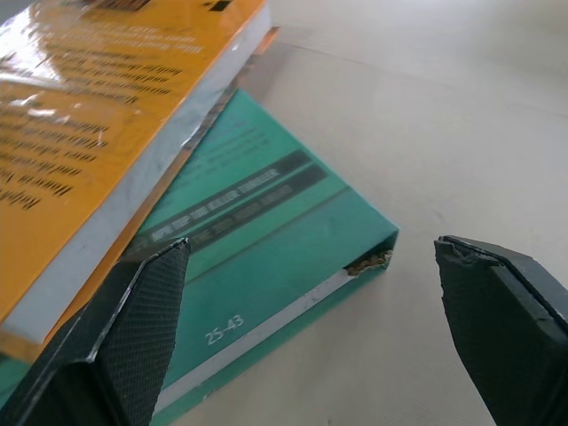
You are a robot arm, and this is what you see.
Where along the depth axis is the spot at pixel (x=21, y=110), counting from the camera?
15.6 cm
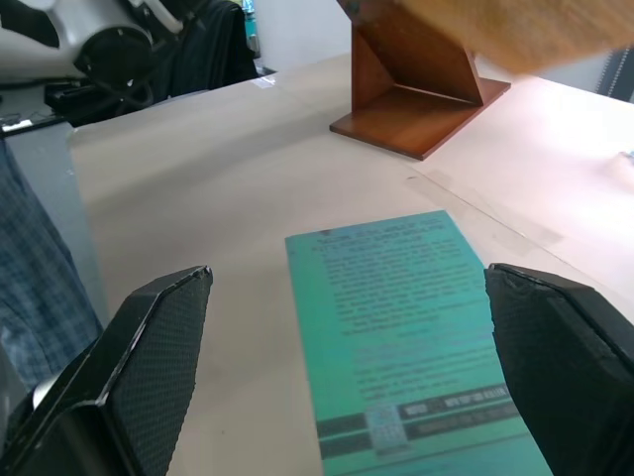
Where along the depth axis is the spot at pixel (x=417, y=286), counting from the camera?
31.9 cm
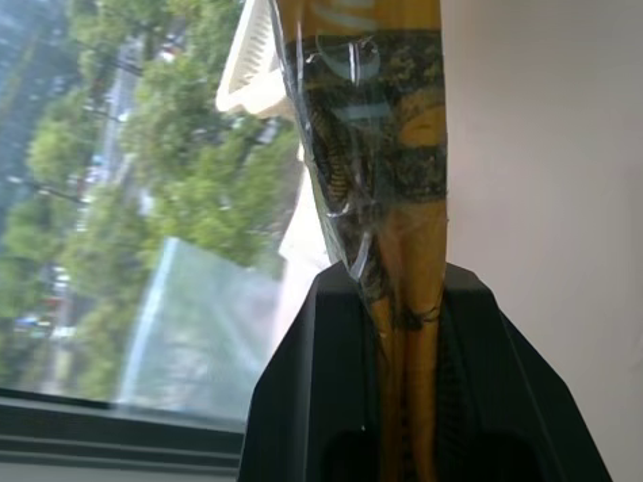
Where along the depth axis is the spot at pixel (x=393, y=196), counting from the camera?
6.6 cm
